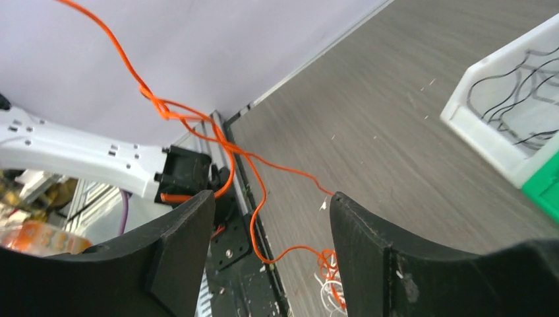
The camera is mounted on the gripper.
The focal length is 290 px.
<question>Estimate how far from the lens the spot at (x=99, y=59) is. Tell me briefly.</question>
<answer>It's 56.5 cm away.</answer>
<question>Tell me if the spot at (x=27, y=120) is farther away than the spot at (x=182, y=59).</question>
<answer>no</answer>
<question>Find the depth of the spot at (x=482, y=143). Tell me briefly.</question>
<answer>30.1 cm from the camera.</answer>
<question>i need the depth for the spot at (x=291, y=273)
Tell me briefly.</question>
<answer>Roughly 37.9 cm from the viewpoint.</answer>
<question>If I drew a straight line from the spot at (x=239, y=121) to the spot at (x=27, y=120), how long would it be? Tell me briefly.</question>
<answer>roughly 37.8 cm</answer>
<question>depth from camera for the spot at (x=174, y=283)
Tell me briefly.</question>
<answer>It's 9.1 cm away.</answer>
